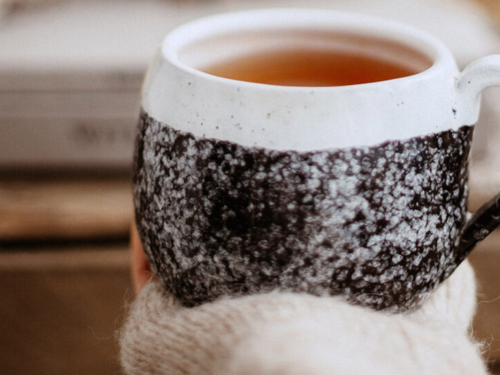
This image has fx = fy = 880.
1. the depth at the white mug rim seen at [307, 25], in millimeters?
It's about 287 mm away.
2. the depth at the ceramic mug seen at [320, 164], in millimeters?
It's about 231 mm away.
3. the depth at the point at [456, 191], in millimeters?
It's about 251 mm away.
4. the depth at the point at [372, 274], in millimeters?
It's about 241 mm away.
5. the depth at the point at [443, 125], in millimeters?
It's about 242 mm away.
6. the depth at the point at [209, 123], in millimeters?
It's about 234 mm away.
